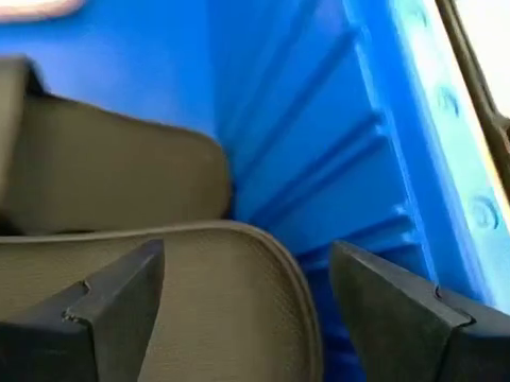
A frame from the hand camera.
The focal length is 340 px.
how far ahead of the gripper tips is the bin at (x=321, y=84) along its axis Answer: 1.9 inches.
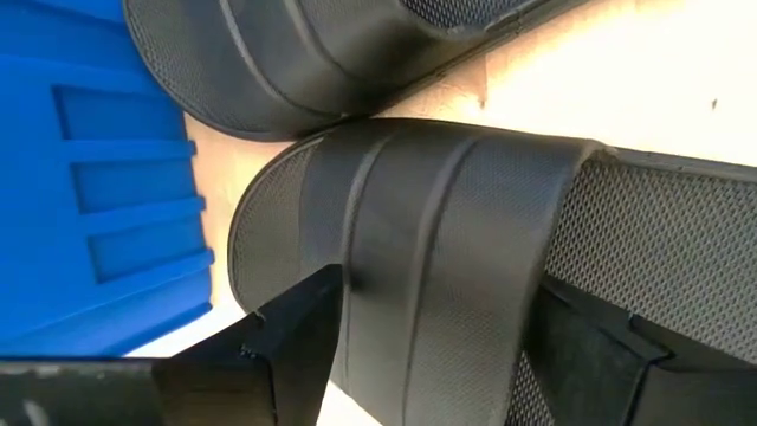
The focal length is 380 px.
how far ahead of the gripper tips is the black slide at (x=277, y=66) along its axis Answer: 1.0 inches.
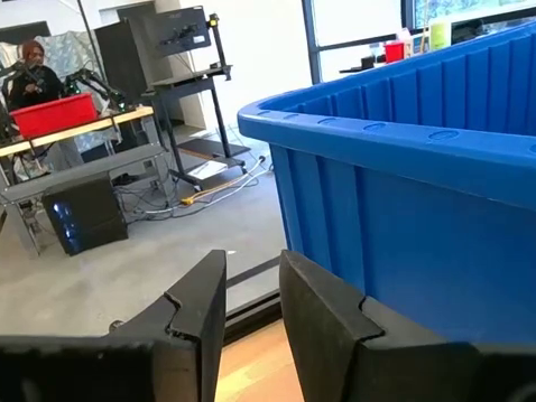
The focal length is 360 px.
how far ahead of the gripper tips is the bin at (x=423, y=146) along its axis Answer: 0.8 inches.
